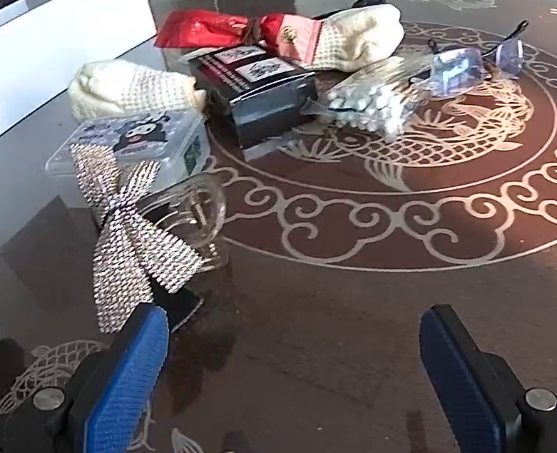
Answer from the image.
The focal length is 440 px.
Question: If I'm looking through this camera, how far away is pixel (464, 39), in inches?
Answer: 14.2

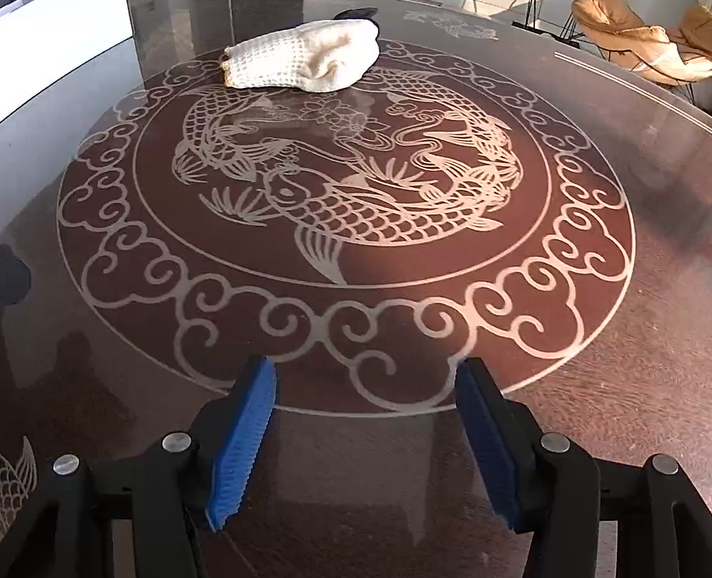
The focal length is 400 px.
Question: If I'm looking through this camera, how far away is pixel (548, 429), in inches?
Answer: 4.6

